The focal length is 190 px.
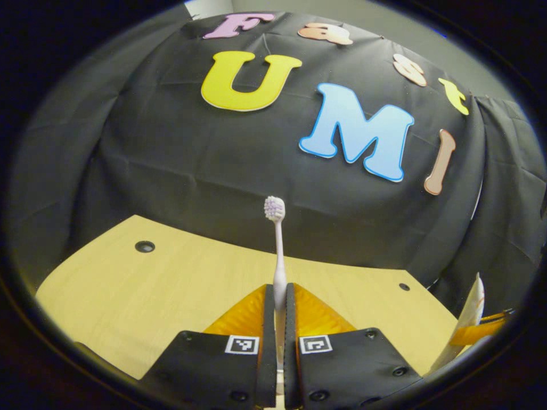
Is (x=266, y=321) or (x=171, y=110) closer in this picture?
(x=266, y=321)

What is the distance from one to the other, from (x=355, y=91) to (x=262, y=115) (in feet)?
1.100

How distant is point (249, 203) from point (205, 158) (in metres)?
0.209

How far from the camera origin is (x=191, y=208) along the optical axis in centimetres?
55.4

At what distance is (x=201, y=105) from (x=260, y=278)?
23.85 inches

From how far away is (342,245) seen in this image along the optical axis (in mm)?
602

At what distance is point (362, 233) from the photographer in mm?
593

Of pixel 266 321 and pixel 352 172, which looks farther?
pixel 352 172

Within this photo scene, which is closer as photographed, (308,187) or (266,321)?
(266,321)

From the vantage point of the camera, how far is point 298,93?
18.32 inches

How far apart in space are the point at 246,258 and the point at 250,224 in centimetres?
12.8

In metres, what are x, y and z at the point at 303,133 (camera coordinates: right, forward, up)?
(0.089, 0.506, 0.245)

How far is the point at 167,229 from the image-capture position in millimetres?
531

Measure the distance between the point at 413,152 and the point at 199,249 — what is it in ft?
2.766

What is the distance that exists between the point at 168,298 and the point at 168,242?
0.759 feet

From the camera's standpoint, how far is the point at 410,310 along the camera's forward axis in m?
0.351

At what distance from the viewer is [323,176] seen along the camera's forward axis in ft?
1.773

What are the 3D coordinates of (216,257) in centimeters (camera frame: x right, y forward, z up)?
(-15.9, 46.9, -16.3)

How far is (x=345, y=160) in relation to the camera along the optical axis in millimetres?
528

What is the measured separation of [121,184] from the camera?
1.633 ft

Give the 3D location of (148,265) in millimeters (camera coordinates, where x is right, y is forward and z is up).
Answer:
(-295, 333, -157)
